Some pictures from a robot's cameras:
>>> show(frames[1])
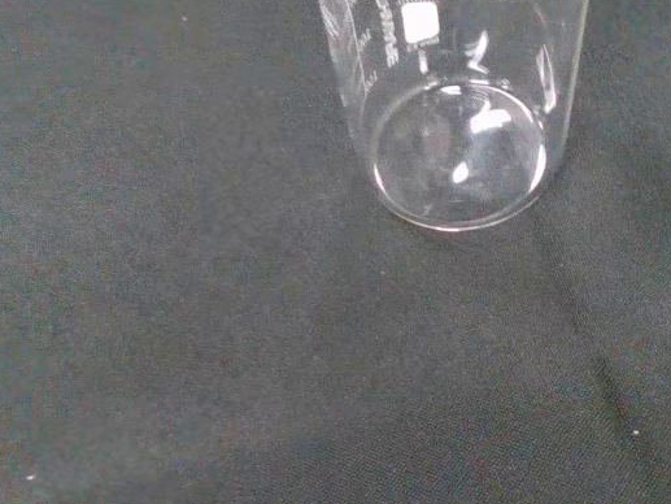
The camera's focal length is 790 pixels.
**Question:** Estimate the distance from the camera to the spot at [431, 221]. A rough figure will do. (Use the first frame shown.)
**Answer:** 26 cm.

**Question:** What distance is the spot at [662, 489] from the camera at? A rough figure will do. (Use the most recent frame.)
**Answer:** 21 cm.

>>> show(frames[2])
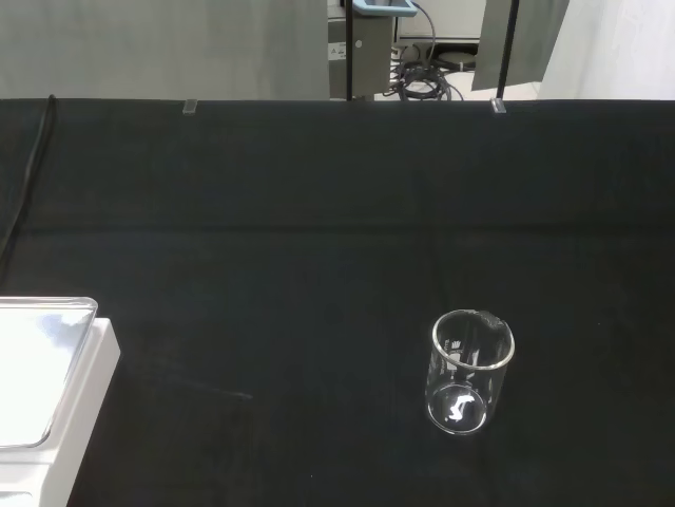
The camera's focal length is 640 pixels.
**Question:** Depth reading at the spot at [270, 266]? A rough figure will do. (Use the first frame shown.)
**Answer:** 27 cm.

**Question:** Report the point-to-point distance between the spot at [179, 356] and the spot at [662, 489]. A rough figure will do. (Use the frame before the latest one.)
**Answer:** 15 cm.

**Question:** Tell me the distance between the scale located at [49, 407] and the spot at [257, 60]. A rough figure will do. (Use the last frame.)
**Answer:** 136 cm.

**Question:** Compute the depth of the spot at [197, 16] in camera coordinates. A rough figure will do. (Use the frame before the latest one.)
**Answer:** 33 cm.

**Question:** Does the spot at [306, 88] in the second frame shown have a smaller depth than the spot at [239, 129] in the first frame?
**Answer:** No.

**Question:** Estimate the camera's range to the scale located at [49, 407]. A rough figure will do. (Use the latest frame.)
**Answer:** 55 cm.

